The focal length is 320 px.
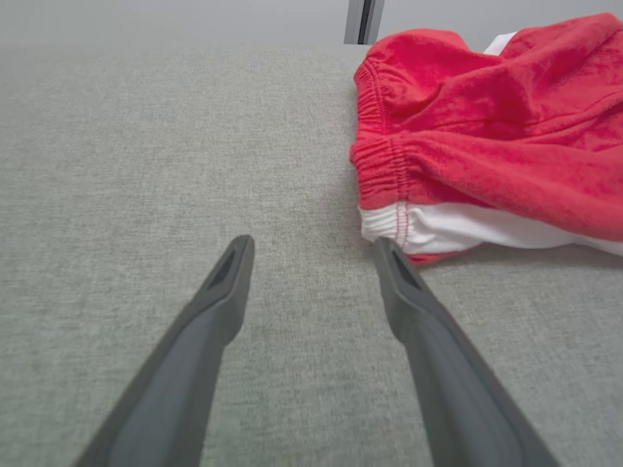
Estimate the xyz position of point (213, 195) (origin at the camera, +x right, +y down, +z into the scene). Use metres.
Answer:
(-0.050, -0.019, 0.164)

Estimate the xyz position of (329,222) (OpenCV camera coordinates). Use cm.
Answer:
(0.9, -0.5, 15.6)

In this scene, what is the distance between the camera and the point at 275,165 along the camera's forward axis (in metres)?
0.18

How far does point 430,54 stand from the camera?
21.0cm

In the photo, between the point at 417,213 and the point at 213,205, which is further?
the point at 213,205

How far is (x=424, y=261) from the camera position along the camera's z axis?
0.450ft

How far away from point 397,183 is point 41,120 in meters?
0.23

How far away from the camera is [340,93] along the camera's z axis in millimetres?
243

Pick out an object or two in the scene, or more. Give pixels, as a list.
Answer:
- shorts (526, 143)

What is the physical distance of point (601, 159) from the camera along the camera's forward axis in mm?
140

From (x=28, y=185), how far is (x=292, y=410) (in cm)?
17.2

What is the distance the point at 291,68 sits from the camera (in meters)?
0.27

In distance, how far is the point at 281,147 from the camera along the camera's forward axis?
0.19 meters

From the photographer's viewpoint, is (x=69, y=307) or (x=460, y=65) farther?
(x=460, y=65)

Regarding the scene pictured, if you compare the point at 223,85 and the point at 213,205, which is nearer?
the point at 213,205

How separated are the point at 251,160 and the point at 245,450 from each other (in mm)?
137

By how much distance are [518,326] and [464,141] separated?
8.1 cm

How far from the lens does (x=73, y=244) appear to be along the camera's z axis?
0.14 m
